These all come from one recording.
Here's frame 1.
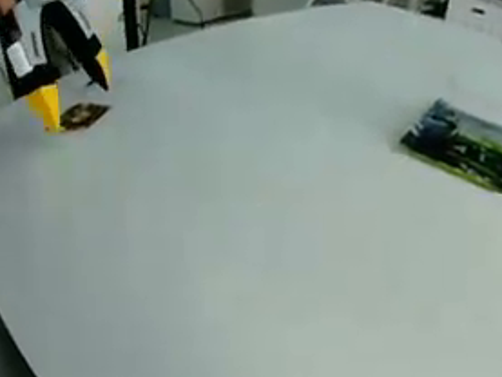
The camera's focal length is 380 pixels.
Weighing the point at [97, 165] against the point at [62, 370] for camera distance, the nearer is the point at [62, 370].
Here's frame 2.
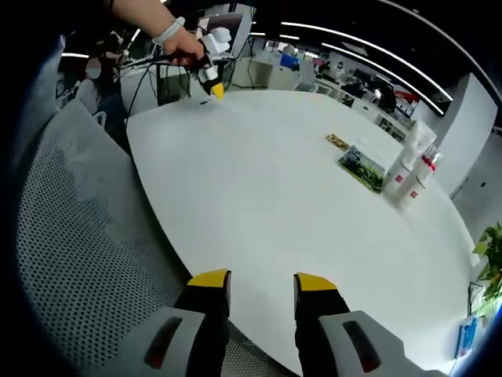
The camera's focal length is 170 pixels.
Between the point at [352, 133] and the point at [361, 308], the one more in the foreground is the point at [361, 308].
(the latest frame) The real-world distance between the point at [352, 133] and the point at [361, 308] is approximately 53 cm.
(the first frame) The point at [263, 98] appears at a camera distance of 40 cm.
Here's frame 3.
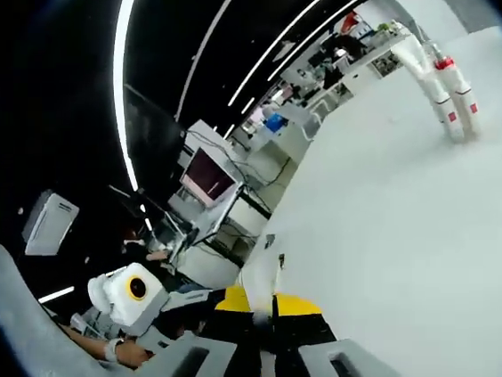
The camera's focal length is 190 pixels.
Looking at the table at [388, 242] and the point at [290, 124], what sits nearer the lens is the table at [388, 242].
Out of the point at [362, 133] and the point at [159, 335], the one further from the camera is the point at [362, 133].
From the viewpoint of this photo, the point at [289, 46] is 444 cm away.
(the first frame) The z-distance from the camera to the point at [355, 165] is 30 cm.
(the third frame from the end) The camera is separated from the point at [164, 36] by 312 cm.
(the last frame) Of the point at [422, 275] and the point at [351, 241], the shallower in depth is the point at [422, 275].
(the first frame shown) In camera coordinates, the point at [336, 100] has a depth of 41 cm.
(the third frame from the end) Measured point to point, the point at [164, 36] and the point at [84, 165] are 317 cm apart.
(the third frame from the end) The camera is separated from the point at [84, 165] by 31 cm.
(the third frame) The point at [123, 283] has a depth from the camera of 14 cm.
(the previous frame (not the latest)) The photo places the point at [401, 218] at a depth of 25 cm.
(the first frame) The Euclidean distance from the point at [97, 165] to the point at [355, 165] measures 22 cm.
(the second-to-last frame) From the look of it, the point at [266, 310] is 13 cm from the camera.
